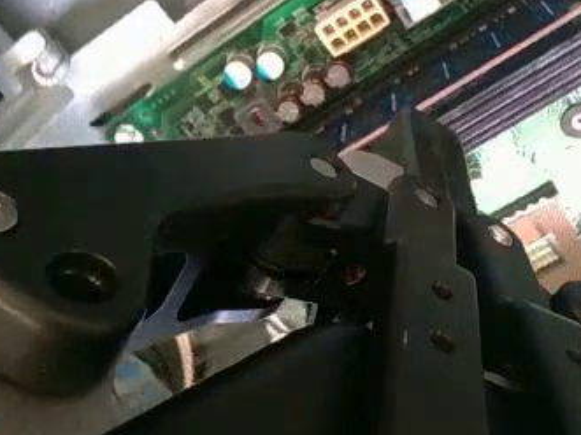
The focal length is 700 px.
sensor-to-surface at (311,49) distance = 198 millimetres
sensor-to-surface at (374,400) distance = 72 millimetres
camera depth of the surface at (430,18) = 187 millimetres
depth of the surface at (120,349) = 74 millimetres
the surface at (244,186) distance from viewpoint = 101 millimetres
